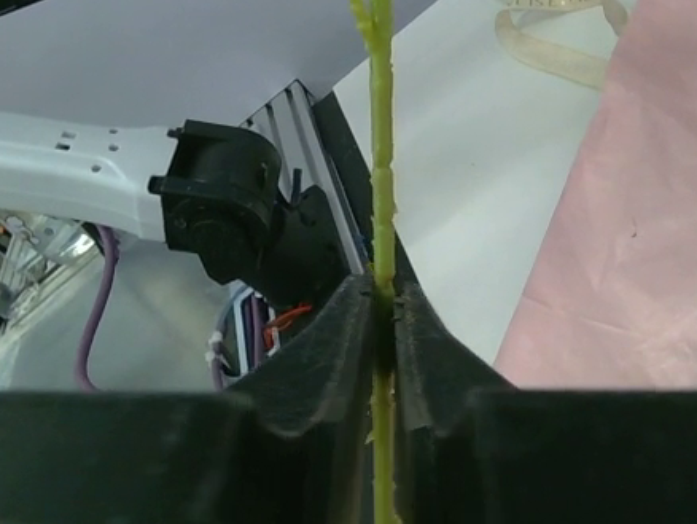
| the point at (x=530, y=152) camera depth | 42.9 cm |
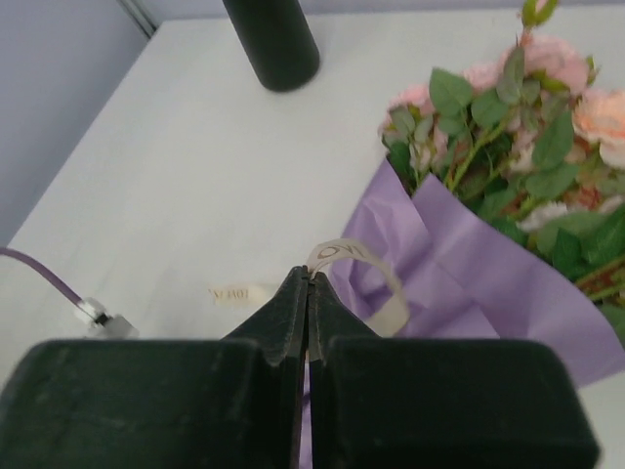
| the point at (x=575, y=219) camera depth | 28.6 cm |
